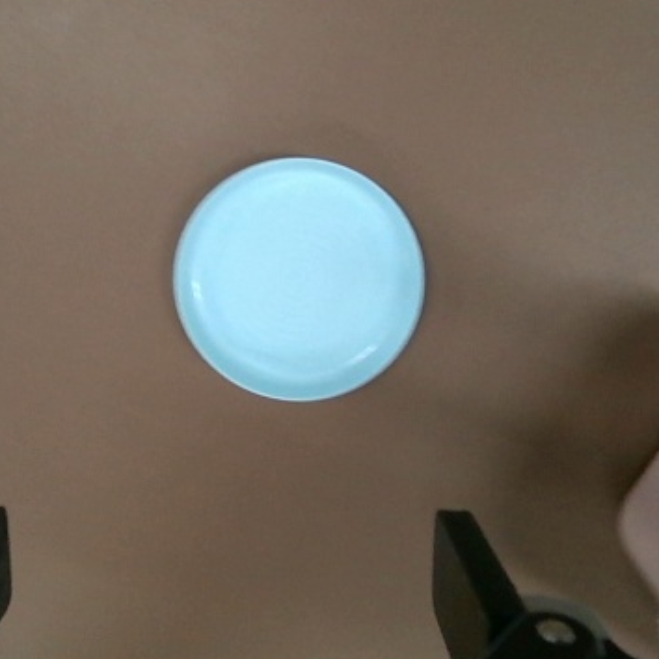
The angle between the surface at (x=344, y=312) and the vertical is 87 deg.
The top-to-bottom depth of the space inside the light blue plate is 1.1cm.
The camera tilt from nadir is 14 deg.
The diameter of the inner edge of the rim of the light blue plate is 17.3cm.
